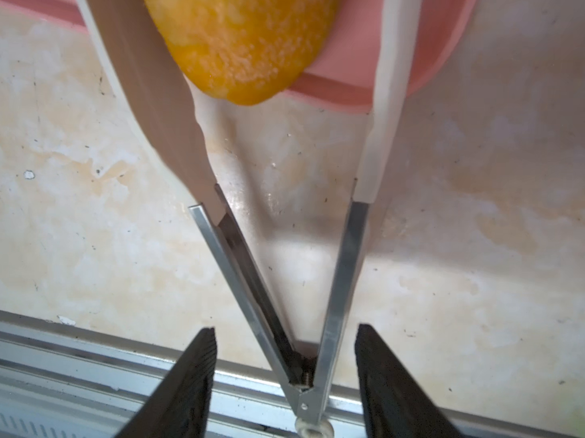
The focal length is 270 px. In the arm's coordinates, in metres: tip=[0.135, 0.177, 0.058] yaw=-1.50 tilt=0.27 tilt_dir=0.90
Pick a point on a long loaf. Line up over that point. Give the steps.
Long loaf: pixel (247, 20)
Where the gripper would land: (299, 265)
Offset right in the image ≈ -0.006 m
Offset up in the image ≈ 0.094 m
Image right, in the arm's axes = (cos(yaw), sin(yaw)) = (cos(-1.50), sin(-1.50)) = (0.071, -0.997)
Image up, in the arm's axes = (-sin(yaw), cos(yaw)) = (0.997, 0.071)
Move = offset right · image right + offset up · image up = -0.006 · (0.071, -0.997) + 0.094 · (0.997, 0.071) = (0.093, 0.013) m
Target = tip + move = (0.135, 0.177) + (0.093, 0.013) = (0.228, 0.190) m
Distance to move = √(0.093² + 0.013²) = 0.094 m
Lined up before the move (within 0.02 m)? 0.094 ≥ 0.02, so no
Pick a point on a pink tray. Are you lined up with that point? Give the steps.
Pink tray: pixel (351, 82)
Where the gripper would land: (299, 265)
Offset right in the image ≈ 0.021 m
Offset up in the image ≈ 0.084 m
Image right, in the arm's axes = (cos(yaw), sin(yaw)) = (cos(-1.50), sin(-1.50)) = (0.071, -0.997)
Image up, in the arm's axes = (-sin(yaw), cos(yaw)) = (0.997, 0.071)
Move = offset right · image right + offset up · image up = 0.021 · (0.071, -0.997) + 0.084 · (0.997, 0.071) = (0.085, -0.015) m
Target = tip + move = (0.135, 0.177) + (0.085, -0.015) = (0.220, 0.162) m
Distance to move = √(0.085² + (-0.015)²) = 0.086 m
Lined up (within 0.02 m)? 0.086 ≥ 0.02, so no
